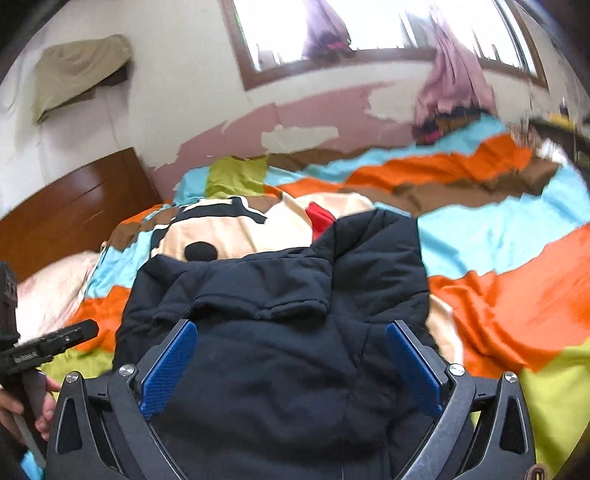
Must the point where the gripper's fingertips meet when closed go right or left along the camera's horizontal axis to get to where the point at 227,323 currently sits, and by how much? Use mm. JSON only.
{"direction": "left", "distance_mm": 70}

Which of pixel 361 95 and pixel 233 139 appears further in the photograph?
pixel 233 139

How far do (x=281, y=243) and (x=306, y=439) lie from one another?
12.85 inches

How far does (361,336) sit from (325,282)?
0.254 ft

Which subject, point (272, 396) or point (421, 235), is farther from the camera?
point (421, 235)

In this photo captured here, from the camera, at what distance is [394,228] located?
277 mm

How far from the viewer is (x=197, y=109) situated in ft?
3.170

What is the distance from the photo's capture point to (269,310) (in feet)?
0.758

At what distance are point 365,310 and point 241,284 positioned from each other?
0.145 meters

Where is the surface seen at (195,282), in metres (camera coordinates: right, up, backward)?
(-0.137, -0.036, -0.303)

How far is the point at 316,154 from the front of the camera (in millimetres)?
865

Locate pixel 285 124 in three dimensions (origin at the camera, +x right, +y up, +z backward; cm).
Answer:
(-2.7, 62.5, -94.2)

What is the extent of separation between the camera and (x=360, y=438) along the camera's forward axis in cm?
12.8

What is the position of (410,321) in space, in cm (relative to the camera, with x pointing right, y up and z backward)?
(11.2, -6.1, -18.7)

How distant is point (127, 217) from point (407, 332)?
1.441 metres

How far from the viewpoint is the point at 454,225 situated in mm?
338

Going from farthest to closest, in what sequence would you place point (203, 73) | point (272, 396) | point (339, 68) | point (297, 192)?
point (203, 73) > point (339, 68) > point (297, 192) > point (272, 396)

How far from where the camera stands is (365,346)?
18.4 centimetres

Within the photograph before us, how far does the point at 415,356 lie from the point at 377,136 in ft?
3.381

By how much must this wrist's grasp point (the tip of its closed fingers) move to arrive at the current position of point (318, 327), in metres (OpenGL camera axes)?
(0.025, -0.033, -0.086)

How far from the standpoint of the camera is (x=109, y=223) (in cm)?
94.8

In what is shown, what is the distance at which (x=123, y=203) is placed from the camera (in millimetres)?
1042

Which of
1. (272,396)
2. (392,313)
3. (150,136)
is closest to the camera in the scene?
(272,396)

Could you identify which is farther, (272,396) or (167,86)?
(167,86)

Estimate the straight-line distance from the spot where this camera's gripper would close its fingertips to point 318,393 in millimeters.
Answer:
83

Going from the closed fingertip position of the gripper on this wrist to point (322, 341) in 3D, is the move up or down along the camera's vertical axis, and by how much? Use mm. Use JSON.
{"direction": "down", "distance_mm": 42}

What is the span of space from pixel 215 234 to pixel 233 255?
8.9 cm
